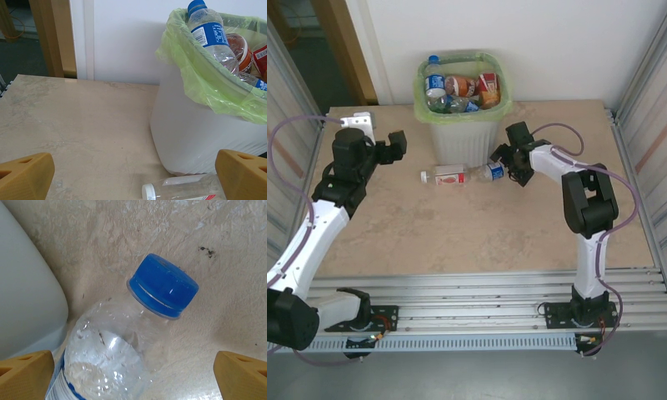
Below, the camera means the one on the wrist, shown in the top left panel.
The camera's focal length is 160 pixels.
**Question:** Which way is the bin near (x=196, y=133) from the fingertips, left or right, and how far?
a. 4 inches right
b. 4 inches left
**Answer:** a

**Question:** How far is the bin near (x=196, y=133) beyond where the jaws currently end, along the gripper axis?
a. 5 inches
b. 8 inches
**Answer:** a

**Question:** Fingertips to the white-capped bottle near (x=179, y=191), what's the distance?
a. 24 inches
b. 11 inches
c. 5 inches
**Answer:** b

